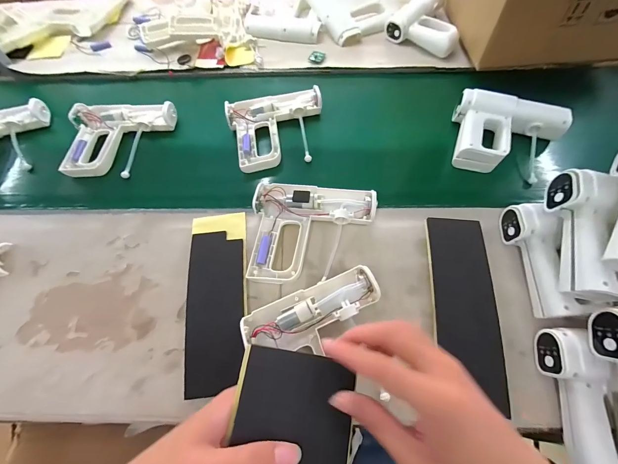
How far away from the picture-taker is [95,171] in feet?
1.91

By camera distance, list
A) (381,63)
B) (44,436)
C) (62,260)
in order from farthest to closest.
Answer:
(381,63) → (62,260) → (44,436)

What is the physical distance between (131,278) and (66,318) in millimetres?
113

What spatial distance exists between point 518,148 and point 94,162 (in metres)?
0.89

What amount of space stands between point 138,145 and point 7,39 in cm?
55.5

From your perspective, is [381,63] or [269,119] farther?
[381,63]

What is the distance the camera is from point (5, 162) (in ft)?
2.19

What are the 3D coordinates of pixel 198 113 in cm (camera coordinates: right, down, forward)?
(-27.3, -29.2, 69.3)

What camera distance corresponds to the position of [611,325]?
1.108ft

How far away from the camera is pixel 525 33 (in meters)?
0.57

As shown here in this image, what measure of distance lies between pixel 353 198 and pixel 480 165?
0.27m

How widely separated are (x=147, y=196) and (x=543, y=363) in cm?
77.6

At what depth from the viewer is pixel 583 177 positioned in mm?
391

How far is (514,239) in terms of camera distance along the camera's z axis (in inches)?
18.16

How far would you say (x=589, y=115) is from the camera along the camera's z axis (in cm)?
117.9

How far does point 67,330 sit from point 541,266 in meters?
0.75

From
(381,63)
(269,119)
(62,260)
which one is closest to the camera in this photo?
(62,260)

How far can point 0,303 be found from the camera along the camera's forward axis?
47.1 cm

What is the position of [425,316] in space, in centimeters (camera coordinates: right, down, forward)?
(18.3, 13.2, 44.0)

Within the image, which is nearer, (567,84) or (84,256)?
(84,256)

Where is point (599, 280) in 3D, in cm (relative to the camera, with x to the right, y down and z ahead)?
(36.3, 6.0, 35.2)

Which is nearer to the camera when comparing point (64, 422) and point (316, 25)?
point (64, 422)

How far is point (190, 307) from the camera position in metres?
0.45
